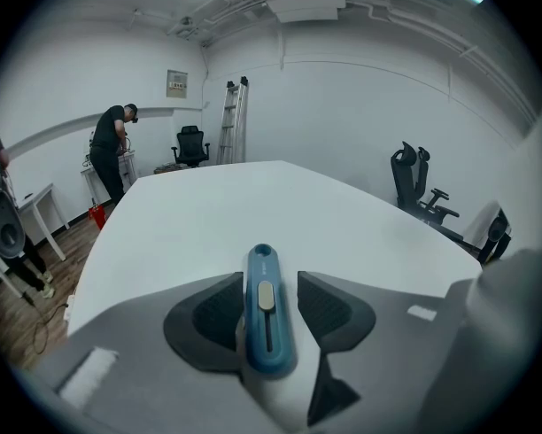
range to the spot at (298,221):
0.20 m.
the spot at (262,137) distance to camera:
1.93 m.
true distance the spot at (262,149) to the spot at (262,137):
0.18 m.
depth reading for the spot at (262,149):
2.02 m.
the spot at (375,151) z-depth:
1.38 m.
less depth (the spot at (236,139) vs the spot at (386,154)):
The spot at (386,154).
the spot at (212,126) depth from viewpoint:
2.09 m.
